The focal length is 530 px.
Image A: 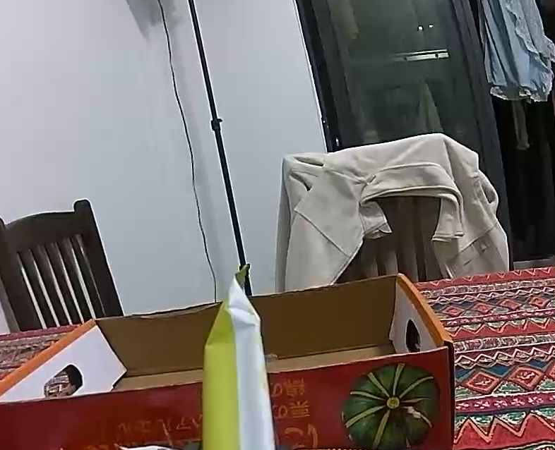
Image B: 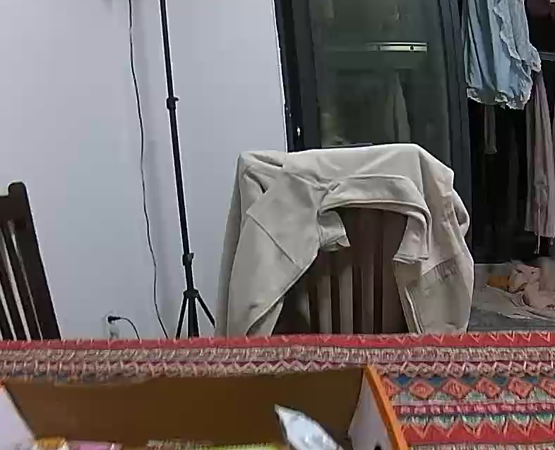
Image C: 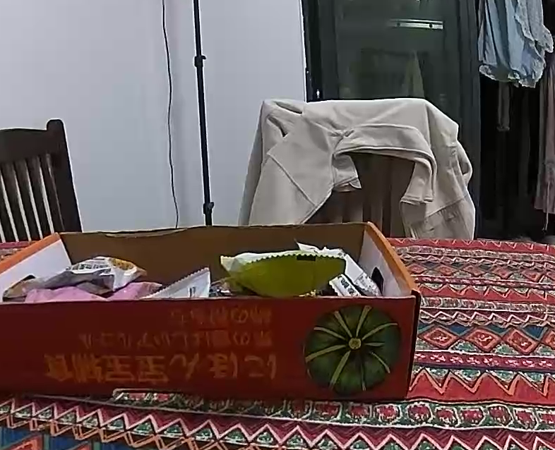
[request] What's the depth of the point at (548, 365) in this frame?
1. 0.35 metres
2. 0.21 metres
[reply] 1
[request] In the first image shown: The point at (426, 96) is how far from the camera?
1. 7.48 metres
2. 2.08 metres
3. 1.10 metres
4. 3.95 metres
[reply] 2
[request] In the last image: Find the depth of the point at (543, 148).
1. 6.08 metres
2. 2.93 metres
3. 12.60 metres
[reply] 2
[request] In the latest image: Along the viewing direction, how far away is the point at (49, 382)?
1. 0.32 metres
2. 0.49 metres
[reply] 1
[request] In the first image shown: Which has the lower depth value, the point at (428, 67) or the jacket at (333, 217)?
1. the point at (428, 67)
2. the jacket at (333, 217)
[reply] 2
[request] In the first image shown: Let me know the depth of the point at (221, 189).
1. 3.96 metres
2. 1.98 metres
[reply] 2
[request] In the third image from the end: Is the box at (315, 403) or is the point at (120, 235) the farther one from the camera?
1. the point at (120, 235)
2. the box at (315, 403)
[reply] 1
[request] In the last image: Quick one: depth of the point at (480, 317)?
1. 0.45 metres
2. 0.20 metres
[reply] 1
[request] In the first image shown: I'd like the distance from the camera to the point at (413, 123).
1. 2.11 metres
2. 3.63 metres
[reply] 1
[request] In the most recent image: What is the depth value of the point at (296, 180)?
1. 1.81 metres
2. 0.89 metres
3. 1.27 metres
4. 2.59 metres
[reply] 3
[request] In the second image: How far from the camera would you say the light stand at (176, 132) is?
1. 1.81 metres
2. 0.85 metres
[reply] 1
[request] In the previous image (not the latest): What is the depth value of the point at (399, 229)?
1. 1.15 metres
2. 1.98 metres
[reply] 1
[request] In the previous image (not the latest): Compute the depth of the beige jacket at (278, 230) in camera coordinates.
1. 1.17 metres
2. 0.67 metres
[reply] 1
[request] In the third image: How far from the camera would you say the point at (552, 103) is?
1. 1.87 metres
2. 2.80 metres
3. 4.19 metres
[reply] 2
